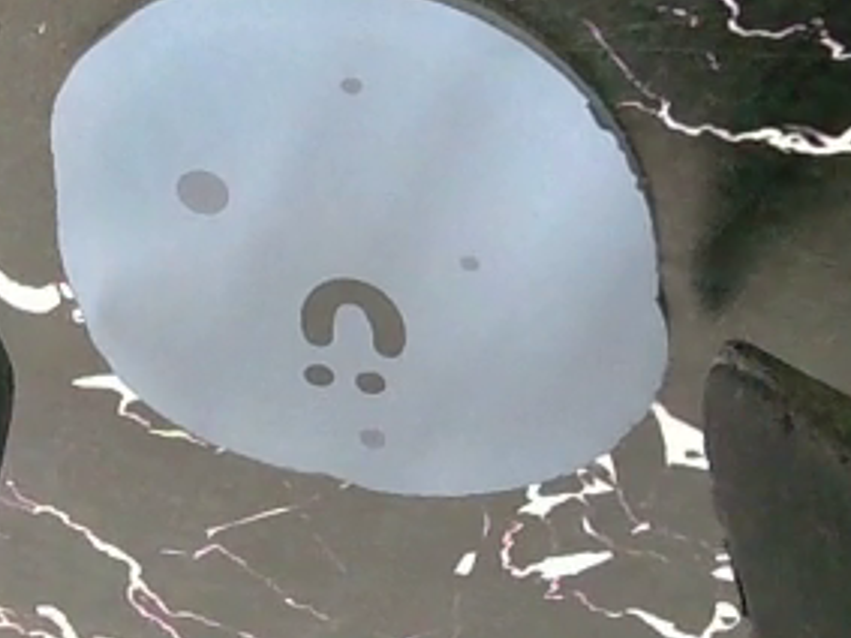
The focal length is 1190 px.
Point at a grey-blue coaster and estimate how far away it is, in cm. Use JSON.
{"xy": [356, 224], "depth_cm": 15.5}
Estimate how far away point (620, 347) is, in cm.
16.0
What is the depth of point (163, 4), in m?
0.139
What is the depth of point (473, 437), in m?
0.175
